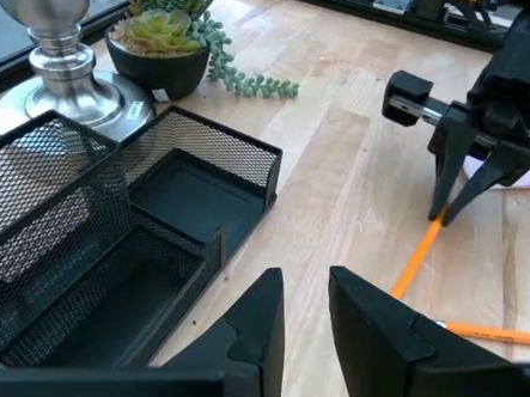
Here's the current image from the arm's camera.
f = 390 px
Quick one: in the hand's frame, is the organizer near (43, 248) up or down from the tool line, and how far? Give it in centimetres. Go 2.7 cm down.
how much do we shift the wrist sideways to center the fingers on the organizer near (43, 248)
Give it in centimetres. It's 12.1 cm to the left.
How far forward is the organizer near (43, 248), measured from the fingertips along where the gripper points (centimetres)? Roughly 7.7 cm ahead of the tips.
